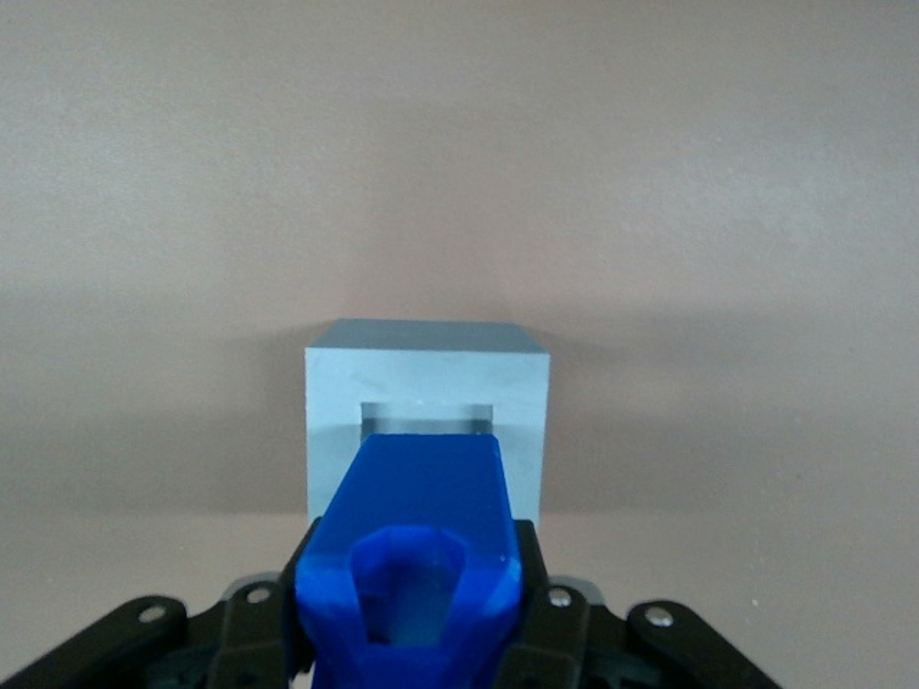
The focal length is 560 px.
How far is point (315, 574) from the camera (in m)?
0.108
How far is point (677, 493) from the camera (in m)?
0.307
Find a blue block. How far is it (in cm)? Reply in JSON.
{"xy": [409, 570], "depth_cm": 12.3}
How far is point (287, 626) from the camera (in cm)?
10.2
